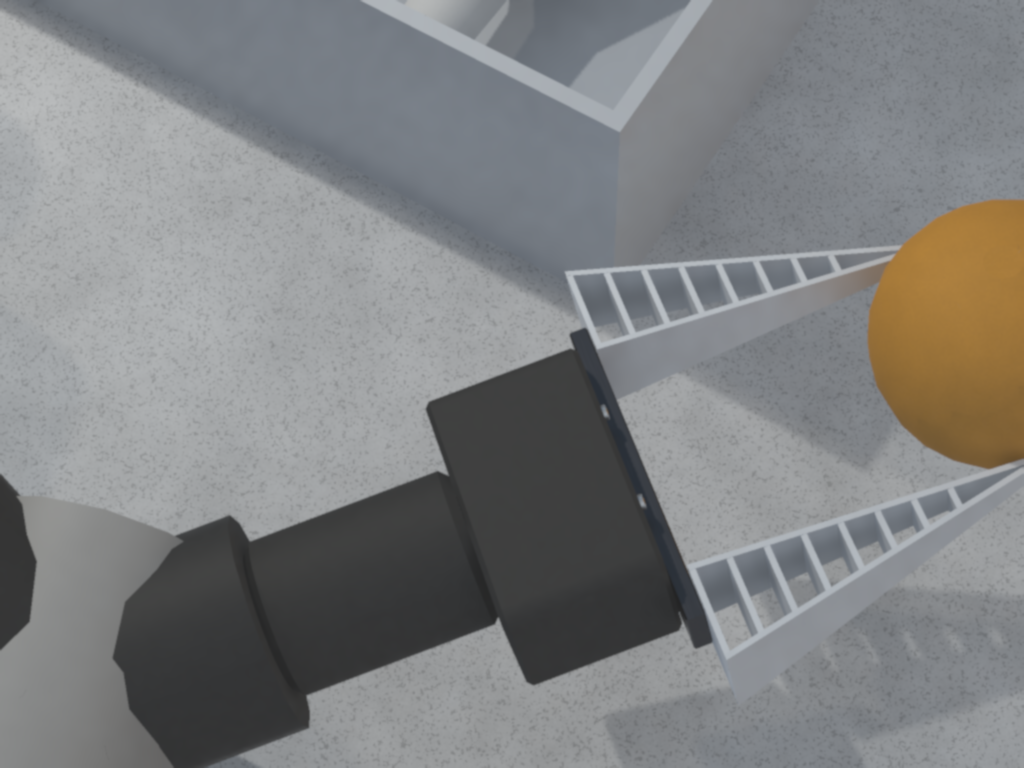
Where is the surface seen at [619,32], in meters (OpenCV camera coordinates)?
(0.043, -0.140, 0.878)

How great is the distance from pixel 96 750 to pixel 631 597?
0.520 ft

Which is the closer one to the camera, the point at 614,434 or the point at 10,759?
the point at 10,759

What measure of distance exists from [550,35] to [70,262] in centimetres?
20.9

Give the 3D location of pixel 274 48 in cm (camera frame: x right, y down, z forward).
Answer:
(-8.7, -12.3, 80.9)

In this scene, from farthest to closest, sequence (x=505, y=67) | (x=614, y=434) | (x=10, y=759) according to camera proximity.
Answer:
(x=505, y=67), (x=614, y=434), (x=10, y=759)

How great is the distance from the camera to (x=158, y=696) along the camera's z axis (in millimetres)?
636

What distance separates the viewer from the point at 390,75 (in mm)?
776

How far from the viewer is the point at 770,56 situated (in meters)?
0.858

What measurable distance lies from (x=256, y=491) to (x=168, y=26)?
0.186 m

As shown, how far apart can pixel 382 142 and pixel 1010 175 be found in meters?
0.241

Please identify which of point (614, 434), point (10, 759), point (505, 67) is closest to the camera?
point (10, 759)

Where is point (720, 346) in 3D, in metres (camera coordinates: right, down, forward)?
(0.066, -0.012, 0.701)

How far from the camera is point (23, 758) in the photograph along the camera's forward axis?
0.617 metres

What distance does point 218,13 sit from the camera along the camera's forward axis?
0.812 metres

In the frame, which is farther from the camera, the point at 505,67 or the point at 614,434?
the point at 505,67

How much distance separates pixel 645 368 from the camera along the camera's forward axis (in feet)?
2.291

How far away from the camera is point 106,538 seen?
0.647 meters

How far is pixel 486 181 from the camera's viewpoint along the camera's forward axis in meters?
0.801

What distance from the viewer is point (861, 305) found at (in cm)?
82.5

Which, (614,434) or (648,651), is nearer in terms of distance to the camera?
(614,434)

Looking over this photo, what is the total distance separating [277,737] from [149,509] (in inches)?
6.13

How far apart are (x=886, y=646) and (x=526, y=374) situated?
182 mm
